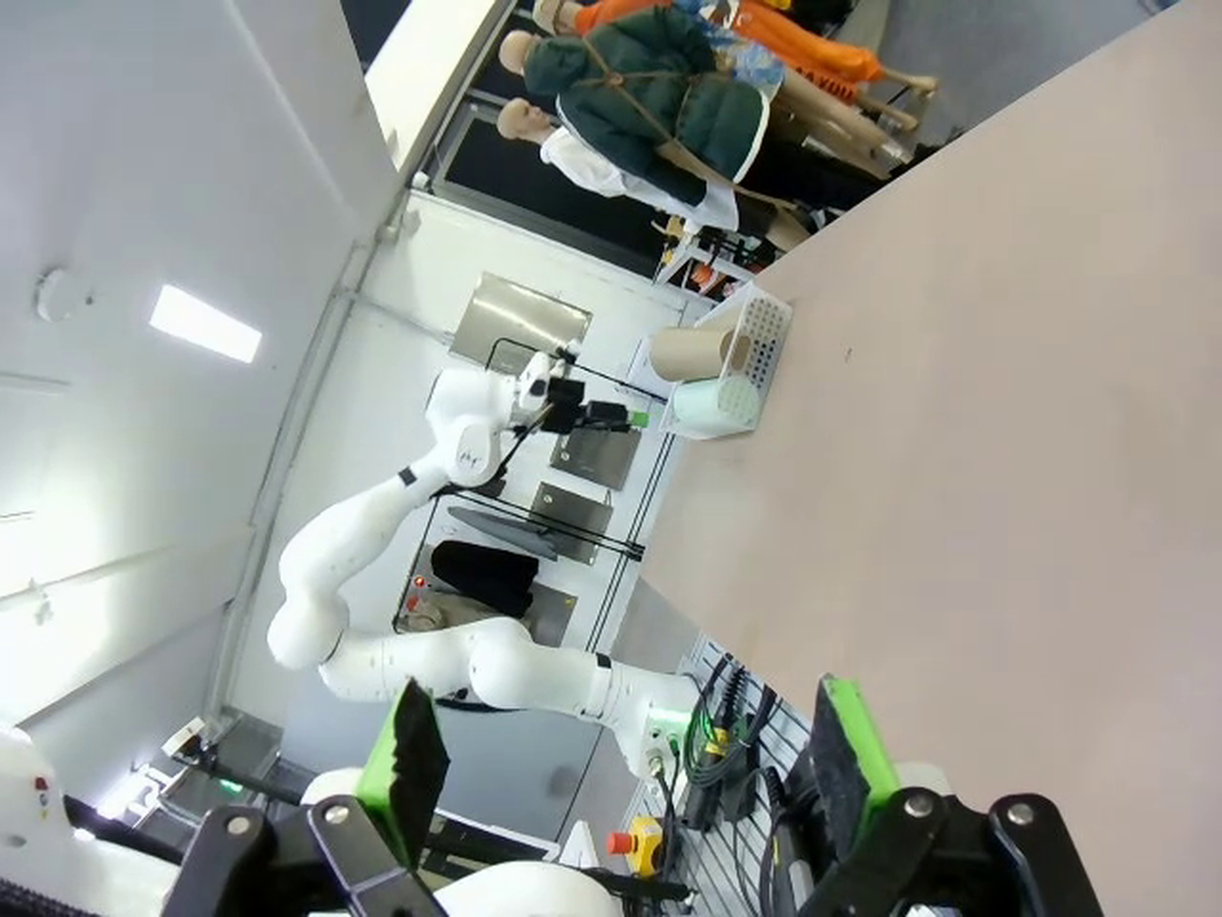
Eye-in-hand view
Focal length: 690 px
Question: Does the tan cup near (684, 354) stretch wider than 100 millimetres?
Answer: no

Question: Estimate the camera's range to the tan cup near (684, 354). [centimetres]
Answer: 99.0 centimetres

